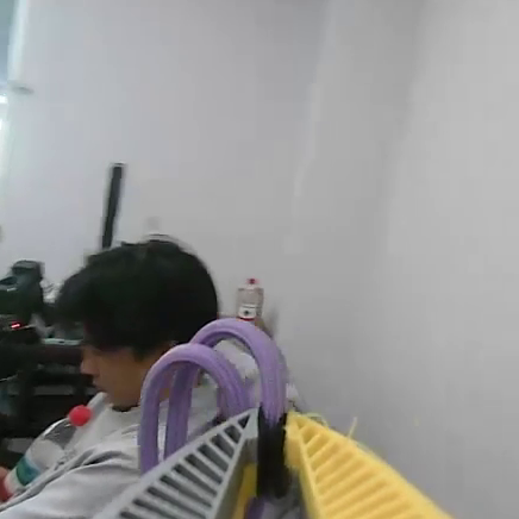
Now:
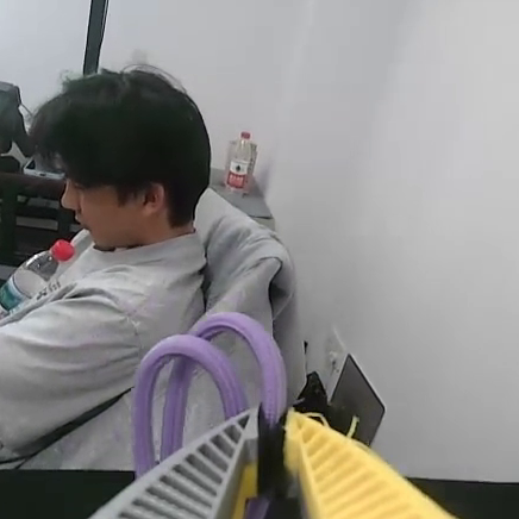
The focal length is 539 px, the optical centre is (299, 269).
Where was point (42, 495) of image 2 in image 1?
out of view
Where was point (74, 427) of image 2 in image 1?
out of view
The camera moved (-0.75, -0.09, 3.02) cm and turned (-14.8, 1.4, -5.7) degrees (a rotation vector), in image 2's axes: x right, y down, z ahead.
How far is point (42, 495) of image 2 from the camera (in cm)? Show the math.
In image 1: out of view, so can't triangulate
Estimated depth ≈ 51.9 cm
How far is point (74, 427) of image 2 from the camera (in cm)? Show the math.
In image 1: out of view, so can't triangulate
Estimated depth ≈ 69.8 cm
